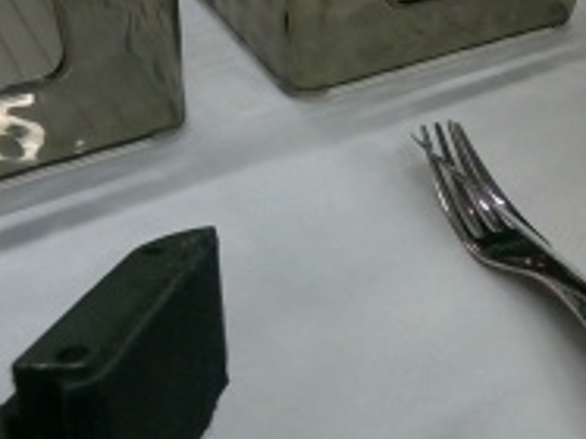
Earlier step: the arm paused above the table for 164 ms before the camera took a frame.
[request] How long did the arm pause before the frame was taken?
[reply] The arm paused for 164 ms.
[request] What is the depth value of the spot seen at (531,255)? Report lengths in centimetres. Roughly is fine.
[reply] 19 cm.
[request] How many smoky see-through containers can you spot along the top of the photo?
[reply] Two containers
[request] Estimate how far from the lens point (151,123) is. Report lengths in centimetres. Roughly is fine.
[reply] 22 cm.
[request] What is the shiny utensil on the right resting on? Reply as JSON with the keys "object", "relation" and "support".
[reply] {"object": "fork", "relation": "on", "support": "white surface"}
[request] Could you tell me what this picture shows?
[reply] A metal fork lies on a pale surface near two smoky transparent containers, with a dark gripper finger reaching in from the lower left.
